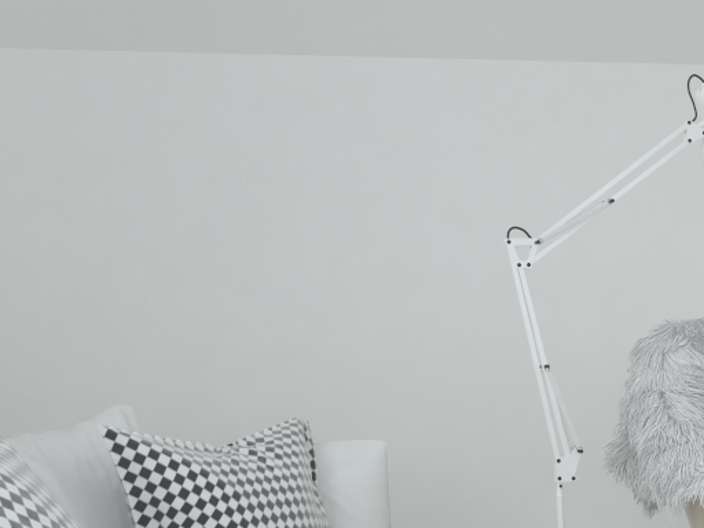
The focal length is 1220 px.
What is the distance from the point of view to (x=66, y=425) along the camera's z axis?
268cm

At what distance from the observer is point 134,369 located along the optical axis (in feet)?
8.91

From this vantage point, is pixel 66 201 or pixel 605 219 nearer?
pixel 66 201

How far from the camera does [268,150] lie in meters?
2.82

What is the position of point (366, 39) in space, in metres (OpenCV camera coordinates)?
(0.03, -0.52, 2.84)

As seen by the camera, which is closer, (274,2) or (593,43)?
(274,2)

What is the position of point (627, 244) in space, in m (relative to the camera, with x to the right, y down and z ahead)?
(0.68, -0.05, 2.96)

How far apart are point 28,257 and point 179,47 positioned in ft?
1.88

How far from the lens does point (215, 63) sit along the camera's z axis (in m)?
2.81

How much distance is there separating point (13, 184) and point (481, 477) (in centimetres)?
124

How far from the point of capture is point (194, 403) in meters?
2.73

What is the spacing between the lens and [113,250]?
8.96 feet

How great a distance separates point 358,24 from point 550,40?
18.6 inches

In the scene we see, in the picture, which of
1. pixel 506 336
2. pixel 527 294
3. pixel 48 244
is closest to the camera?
pixel 527 294

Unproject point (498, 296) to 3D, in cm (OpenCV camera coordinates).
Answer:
(35, 8, 289)

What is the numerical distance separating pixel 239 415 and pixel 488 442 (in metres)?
0.59

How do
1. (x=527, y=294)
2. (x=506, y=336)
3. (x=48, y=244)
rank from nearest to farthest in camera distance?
1. (x=527, y=294)
2. (x=48, y=244)
3. (x=506, y=336)

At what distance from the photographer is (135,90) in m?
2.77

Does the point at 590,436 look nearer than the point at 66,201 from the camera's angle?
No

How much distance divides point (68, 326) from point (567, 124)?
1.26 metres

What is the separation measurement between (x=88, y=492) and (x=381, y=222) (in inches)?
48.8

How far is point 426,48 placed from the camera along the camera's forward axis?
2887mm

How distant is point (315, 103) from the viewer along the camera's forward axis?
2.85 metres
